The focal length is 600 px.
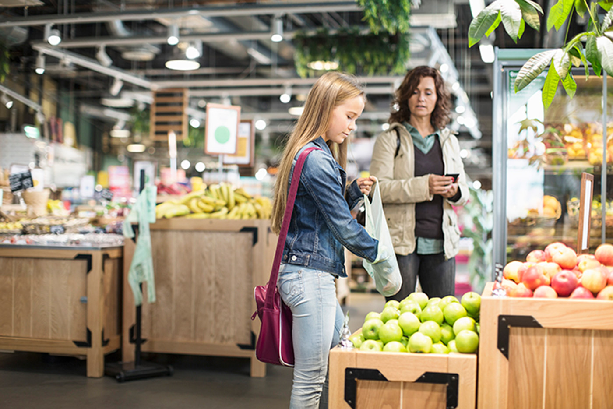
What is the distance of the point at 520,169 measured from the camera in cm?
389

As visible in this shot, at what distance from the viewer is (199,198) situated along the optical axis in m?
4.72

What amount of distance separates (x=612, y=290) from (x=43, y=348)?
374 centimetres

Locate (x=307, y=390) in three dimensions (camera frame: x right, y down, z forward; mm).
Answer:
(2, 658, 2109)

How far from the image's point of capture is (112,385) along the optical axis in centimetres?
389

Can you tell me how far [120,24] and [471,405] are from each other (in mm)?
9219

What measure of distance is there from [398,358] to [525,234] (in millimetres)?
2396

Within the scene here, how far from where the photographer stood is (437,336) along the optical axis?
6.47 ft

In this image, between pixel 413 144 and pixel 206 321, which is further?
pixel 206 321

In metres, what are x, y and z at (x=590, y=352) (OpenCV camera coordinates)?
(0.87, 0.45, 1.83)

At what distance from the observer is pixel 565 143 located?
3.87 metres

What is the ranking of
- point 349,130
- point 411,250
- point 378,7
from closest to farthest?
1. point 349,130
2. point 411,250
3. point 378,7

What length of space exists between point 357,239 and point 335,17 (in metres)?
9.60

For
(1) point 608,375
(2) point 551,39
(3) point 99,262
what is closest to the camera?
(1) point 608,375

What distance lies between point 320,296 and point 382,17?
14.6ft

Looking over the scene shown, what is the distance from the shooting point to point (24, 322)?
4250mm

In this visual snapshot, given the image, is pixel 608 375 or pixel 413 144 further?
pixel 413 144

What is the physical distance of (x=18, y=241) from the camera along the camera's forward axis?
4.38 metres

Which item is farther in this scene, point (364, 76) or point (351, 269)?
point (364, 76)

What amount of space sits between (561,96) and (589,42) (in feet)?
7.05

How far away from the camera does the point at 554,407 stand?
185cm

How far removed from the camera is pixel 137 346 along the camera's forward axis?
4141 mm

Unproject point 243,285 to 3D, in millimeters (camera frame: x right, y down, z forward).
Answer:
(-452, 581, 4281)
